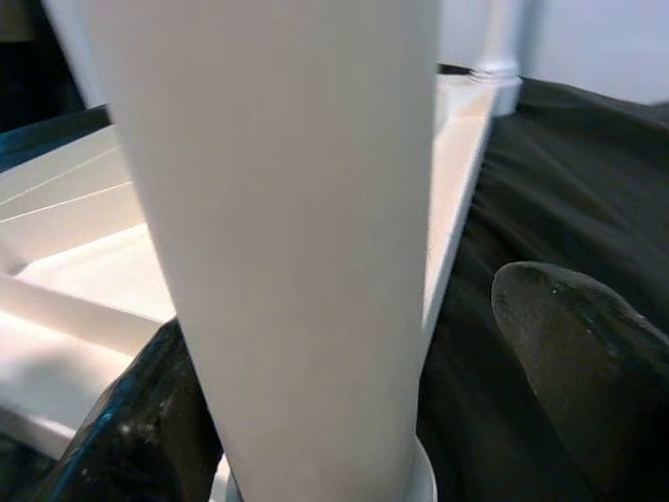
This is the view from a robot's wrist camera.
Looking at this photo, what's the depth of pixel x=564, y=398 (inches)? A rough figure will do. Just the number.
3
